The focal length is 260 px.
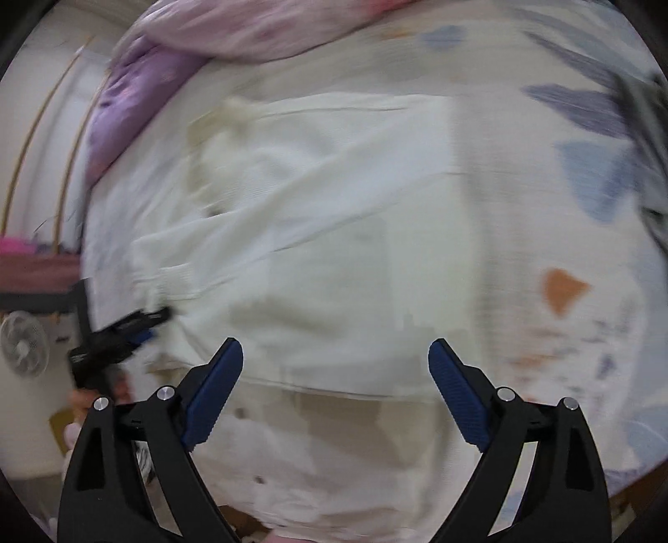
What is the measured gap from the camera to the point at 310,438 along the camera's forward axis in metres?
0.248

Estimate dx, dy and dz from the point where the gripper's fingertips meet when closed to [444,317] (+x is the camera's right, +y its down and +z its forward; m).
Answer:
(0.091, 0.004, 0.069)

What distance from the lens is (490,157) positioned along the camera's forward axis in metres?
0.184

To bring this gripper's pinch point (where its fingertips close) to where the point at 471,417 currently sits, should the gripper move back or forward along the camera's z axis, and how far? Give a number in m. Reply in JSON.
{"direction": "back", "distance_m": 0.063}

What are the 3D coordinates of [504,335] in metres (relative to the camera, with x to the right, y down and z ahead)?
(0.144, 0.056, 0.178)

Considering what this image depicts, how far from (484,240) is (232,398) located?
0.350 m

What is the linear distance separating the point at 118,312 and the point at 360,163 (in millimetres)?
648

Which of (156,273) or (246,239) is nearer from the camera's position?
(246,239)

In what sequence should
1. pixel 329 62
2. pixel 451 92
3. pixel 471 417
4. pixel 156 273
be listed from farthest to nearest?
pixel 156 273 → pixel 329 62 → pixel 451 92 → pixel 471 417

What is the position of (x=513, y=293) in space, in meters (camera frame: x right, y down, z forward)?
(0.150, 0.021, 0.176)

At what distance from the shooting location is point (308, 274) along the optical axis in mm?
254

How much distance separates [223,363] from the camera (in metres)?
0.090

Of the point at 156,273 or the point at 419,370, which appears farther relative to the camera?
the point at 156,273

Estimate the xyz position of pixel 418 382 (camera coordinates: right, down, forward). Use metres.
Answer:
(0.077, 0.104, 0.210)

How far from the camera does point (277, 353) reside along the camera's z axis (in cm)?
26.9

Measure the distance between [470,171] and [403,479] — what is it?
1.040 ft

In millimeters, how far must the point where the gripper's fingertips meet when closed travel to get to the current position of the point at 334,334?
116

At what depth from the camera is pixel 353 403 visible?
23.3cm

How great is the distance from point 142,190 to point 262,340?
469 mm

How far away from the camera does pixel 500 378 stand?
0.178m

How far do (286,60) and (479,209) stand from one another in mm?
371

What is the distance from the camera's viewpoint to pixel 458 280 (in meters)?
0.194

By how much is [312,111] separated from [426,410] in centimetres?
35.0

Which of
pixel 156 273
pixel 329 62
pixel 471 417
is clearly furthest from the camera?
pixel 156 273

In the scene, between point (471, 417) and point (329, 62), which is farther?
point (329, 62)

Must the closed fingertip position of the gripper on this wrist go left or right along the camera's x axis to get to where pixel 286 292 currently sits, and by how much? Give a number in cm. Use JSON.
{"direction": "left", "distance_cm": 5.2}

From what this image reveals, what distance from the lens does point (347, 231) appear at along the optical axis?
0.239 meters
